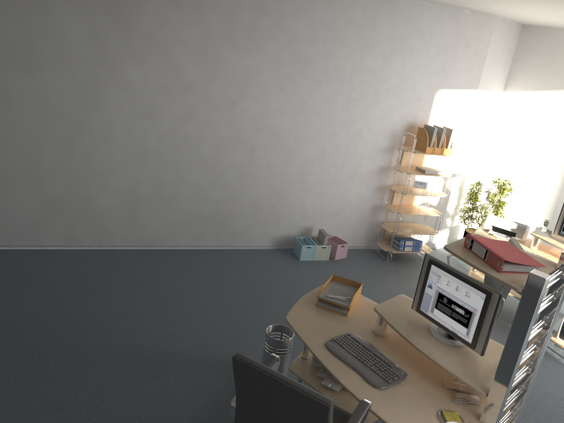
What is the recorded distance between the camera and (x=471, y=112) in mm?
6191

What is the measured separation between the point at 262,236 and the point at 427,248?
216 centimetres

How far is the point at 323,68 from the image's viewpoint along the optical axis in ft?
17.7

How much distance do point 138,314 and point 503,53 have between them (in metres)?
5.32

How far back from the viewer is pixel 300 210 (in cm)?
595

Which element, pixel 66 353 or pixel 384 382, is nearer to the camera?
pixel 384 382

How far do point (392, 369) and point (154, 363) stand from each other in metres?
1.83

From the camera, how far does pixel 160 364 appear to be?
3692mm

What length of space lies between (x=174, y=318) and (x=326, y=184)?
2521mm

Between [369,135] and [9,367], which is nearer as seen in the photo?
[9,367]

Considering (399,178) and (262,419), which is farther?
(399,178)

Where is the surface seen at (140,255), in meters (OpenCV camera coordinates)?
(-1.51, 0.47, 5.32)

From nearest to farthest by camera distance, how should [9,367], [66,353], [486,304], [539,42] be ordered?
[486,304] < [9,367] < [66,353] < [539,42]

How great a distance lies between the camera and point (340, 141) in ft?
19.0

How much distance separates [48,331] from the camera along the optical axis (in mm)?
3868

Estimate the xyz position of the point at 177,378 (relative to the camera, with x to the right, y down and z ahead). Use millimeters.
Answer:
(-749, 1197, 3567)

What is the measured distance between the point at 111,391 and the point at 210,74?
3.14 m

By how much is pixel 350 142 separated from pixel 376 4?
151 centimetres

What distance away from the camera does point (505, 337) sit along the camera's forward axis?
15.7ft

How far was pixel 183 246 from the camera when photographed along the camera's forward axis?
5.63 metres

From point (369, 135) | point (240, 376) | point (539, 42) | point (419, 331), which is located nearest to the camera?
point (240, 376)

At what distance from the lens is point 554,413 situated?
12.5 feet

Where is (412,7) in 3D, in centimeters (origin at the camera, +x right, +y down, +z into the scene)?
(143, -224, 547)
